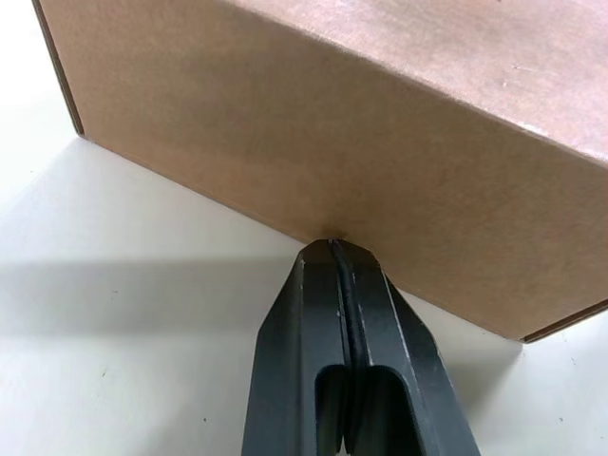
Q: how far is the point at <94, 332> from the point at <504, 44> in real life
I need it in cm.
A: 10.8 cm
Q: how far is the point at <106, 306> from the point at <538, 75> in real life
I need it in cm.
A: 10.5 cm
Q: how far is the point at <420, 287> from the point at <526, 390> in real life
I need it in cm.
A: 3.9 cm
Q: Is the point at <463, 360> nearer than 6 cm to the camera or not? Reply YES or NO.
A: NO
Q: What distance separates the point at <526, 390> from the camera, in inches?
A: 3.8 in
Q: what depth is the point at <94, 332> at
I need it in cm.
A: 8.7 cm
